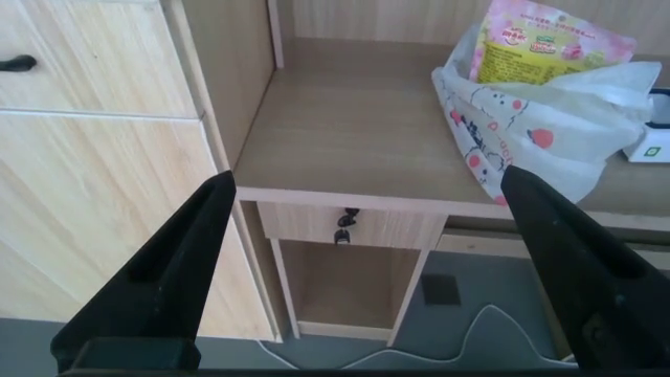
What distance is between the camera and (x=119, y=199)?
0.501m

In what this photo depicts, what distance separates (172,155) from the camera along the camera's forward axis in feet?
1.406

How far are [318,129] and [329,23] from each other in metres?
0.302

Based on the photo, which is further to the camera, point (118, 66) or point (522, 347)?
point (522, 347)

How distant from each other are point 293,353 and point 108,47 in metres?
0.866

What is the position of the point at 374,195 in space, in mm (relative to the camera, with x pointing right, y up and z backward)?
(52, 8, -460)

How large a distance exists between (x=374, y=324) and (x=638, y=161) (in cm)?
65.0

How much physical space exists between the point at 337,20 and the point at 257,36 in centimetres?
23.8

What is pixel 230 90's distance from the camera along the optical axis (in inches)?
17.51

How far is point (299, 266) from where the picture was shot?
0.852 m

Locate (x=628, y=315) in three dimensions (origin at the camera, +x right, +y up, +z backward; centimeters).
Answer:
(6.1, -2.4, -7.2)

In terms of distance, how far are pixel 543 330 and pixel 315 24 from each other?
40.72 inches

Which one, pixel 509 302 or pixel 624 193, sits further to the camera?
pixel 509 302

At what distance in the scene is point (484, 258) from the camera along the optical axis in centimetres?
115.3

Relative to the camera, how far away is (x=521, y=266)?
1142mm

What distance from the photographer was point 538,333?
3.303 feet

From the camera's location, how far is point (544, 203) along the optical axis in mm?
104

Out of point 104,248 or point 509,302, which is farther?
point 509,302

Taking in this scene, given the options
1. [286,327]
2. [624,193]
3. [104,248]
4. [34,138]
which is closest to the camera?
[34,138]

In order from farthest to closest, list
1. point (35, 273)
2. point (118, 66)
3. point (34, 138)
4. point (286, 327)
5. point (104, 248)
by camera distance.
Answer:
1. point (286, 327)
2. point (35, 273)
3. point (104, 248)
4. point (34, 138)
5. point (118, 66)

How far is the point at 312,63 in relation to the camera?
0.663 m

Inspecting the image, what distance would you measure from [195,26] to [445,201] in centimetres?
35.4

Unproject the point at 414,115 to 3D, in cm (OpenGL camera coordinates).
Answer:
(13.1, 14.2, -56.7)
